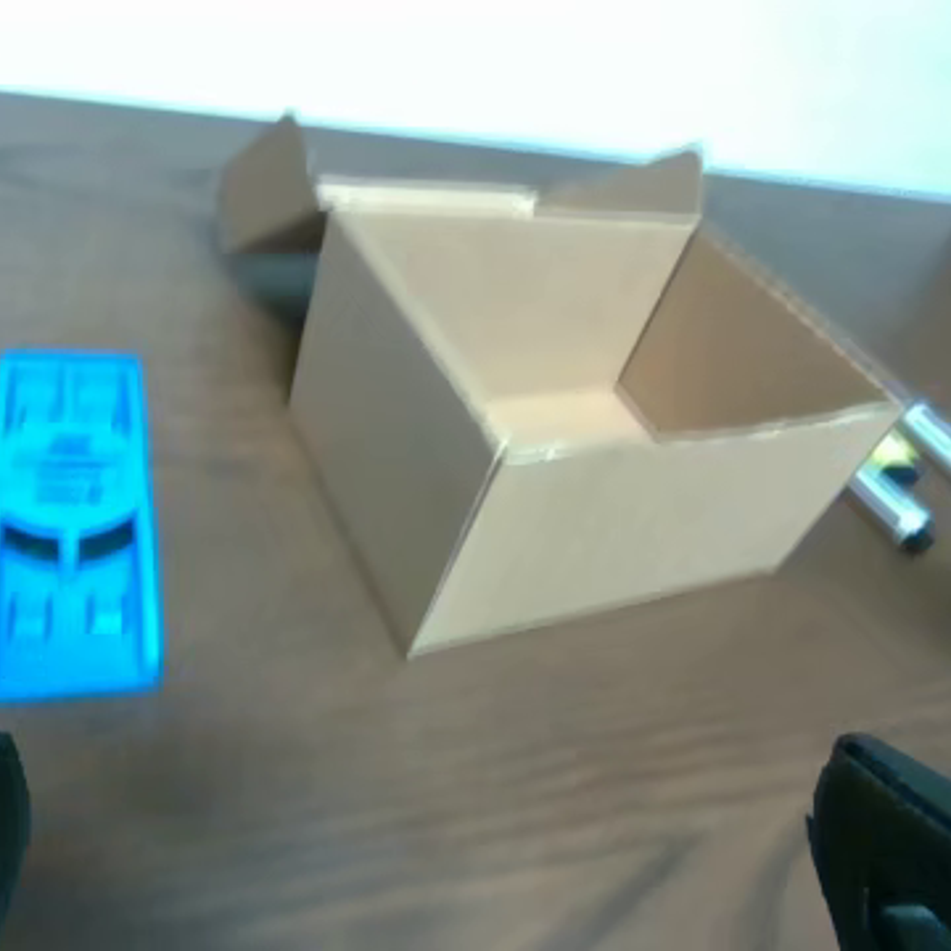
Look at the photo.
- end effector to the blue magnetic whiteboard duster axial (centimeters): 15.8
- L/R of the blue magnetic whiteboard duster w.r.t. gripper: left
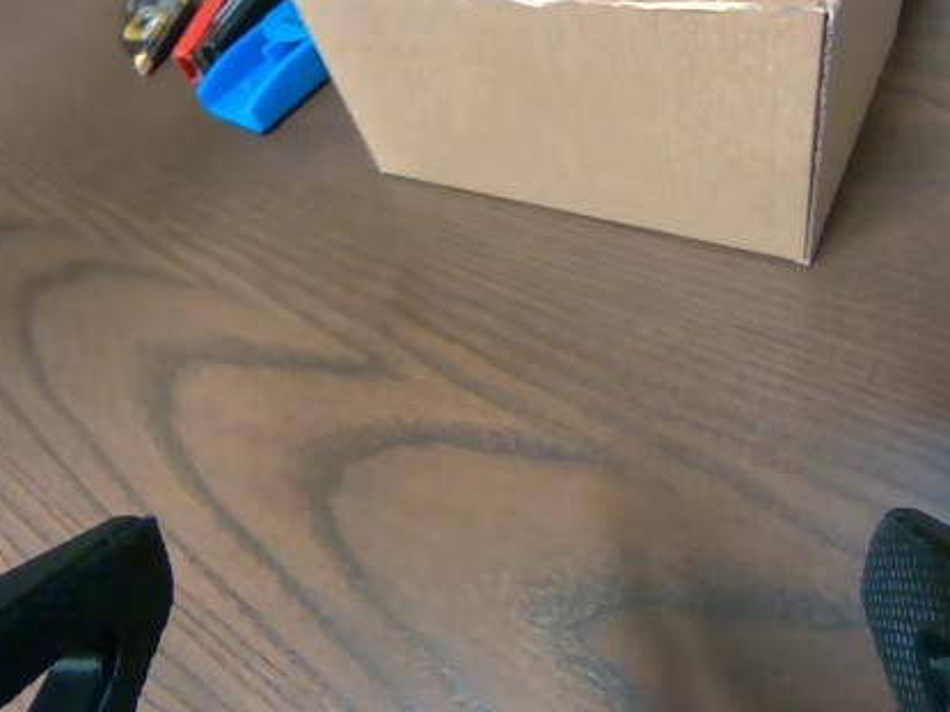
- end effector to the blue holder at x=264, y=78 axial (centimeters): 32.9
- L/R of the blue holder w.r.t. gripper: left
